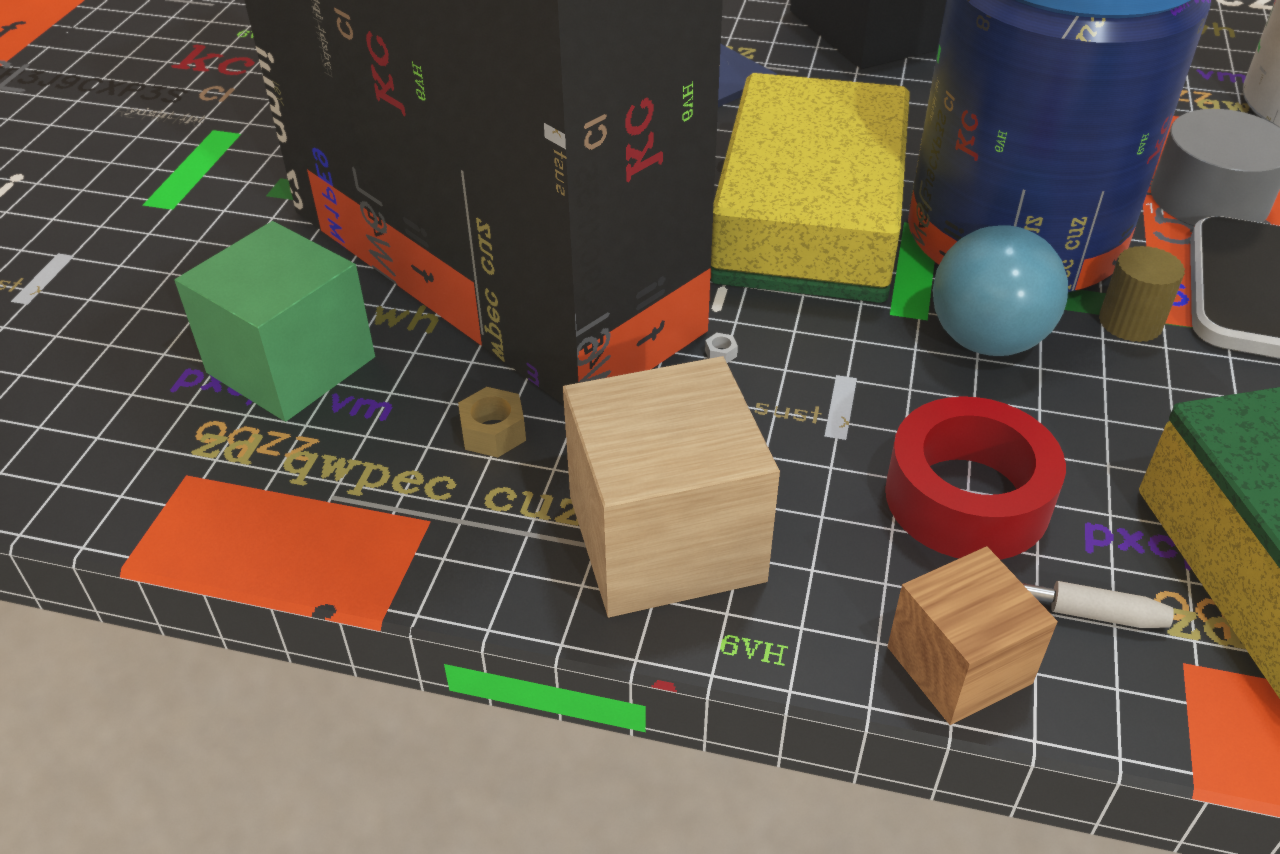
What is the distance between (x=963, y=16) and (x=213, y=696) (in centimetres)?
98.8

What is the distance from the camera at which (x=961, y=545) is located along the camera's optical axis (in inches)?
13.50

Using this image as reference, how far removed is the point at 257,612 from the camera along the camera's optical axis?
0.341 meters

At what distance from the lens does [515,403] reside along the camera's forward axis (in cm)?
37.9

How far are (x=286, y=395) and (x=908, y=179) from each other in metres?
0.259

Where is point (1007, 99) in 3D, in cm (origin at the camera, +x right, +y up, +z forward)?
(11.5, 10.3, 38.0)

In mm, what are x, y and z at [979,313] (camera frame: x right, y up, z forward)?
(108, 36, 384)

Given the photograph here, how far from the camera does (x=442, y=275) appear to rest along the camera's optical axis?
0.408 m

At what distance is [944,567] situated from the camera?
31.0 cm

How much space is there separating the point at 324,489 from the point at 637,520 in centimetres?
11.3

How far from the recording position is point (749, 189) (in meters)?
0.424

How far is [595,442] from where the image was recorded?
0.316 m

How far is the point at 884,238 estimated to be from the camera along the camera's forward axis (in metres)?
0.410

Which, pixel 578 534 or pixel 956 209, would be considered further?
pixel 956 209

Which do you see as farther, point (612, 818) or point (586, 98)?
point (612, 818)

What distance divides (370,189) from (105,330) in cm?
10.6

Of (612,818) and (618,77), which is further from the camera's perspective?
(612,818)
